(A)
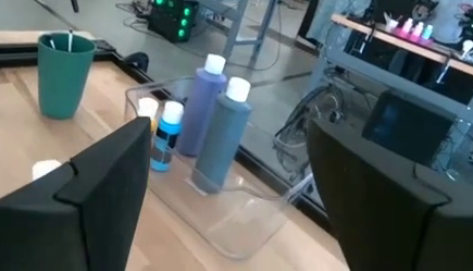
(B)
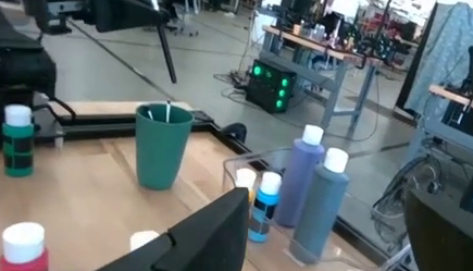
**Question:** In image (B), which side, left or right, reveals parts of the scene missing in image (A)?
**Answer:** left

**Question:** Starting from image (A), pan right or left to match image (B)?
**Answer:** left

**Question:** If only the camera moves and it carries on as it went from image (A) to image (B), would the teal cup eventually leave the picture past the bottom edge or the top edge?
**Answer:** the bottom edge

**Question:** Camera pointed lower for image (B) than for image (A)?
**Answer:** no

